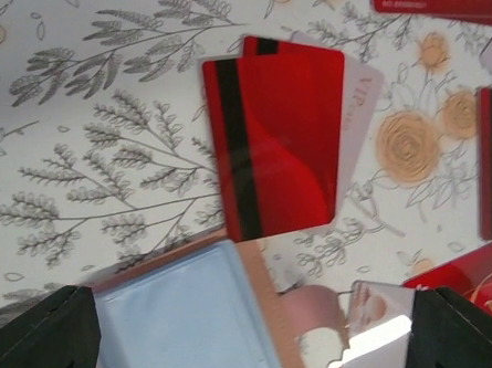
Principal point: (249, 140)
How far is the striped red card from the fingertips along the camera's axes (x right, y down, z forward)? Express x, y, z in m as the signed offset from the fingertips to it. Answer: (0.011, -0.034, 0.136)
